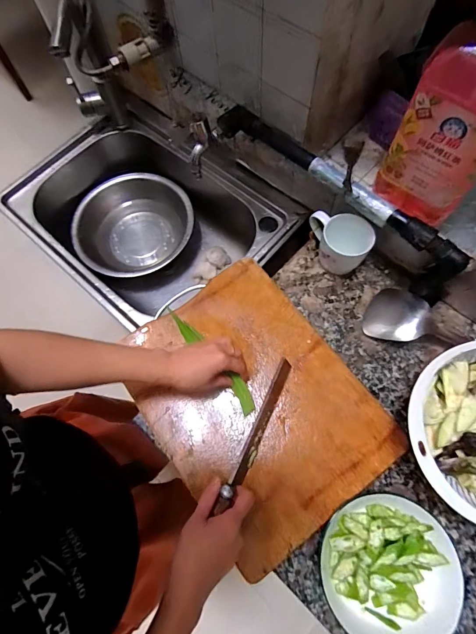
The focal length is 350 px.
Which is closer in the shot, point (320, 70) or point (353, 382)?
point (320, 70)

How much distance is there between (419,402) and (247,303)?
28.6cm

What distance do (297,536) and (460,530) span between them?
22.6 cm

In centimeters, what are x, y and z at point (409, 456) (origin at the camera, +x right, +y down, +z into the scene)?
(25.4, 20.7, 51.5)

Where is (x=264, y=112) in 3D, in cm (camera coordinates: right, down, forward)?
(4.3, -33.0, 56.0)

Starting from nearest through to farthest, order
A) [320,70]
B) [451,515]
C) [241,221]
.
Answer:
1. [320,70]
2. [451,515]
3. [241,221]

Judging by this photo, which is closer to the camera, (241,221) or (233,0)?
(233,0)

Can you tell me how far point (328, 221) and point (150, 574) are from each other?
589 mm

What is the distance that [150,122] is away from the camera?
0.756m

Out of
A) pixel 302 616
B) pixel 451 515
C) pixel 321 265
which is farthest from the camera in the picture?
pixel 302 616

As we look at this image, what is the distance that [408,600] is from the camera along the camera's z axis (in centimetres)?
43.5

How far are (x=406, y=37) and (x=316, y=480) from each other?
0.615m

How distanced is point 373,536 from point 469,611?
5.92 inches

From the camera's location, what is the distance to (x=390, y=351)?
0.559m

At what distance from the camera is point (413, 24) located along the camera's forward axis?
45.6 cm

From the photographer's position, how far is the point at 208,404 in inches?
20.98

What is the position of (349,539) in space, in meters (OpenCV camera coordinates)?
(0.145, 0.288, 0.450)

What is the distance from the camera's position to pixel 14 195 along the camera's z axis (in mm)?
712

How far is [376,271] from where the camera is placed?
60.8 cm

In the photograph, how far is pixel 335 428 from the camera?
511 millimetres

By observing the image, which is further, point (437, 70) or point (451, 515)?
point (451, 515)

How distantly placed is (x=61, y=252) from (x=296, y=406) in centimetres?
52.3

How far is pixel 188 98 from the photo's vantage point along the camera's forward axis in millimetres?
655
